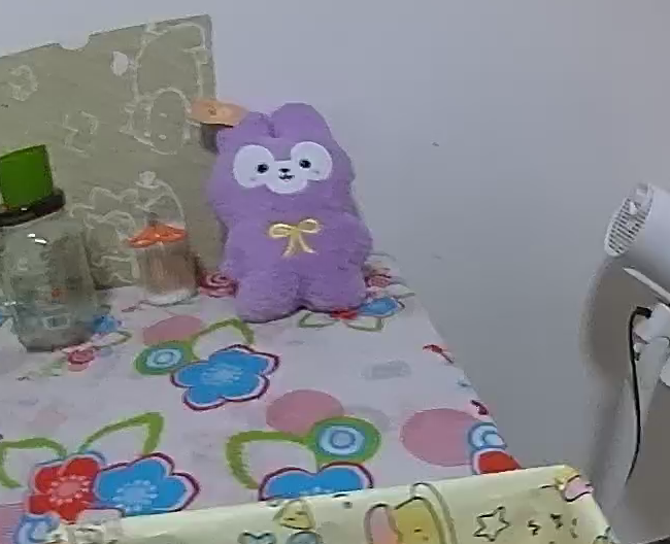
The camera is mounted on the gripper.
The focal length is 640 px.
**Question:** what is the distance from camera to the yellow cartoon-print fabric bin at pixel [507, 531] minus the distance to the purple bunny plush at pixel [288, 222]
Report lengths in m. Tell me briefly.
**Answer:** Close to -0.349 meters.

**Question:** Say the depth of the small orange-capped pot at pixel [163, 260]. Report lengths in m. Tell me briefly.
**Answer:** Close to 0.603 meters.

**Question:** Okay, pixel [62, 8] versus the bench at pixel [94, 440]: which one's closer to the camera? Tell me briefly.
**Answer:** The bench at pixel [94, 440] is closer.

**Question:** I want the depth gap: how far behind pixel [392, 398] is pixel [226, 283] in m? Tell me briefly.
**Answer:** My estimate is 0.218 meters.

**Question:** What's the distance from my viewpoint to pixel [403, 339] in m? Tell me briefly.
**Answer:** About 0.519 meters from the camera.

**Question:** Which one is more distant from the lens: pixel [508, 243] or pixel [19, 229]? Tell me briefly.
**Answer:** I think pixel [508, 243].

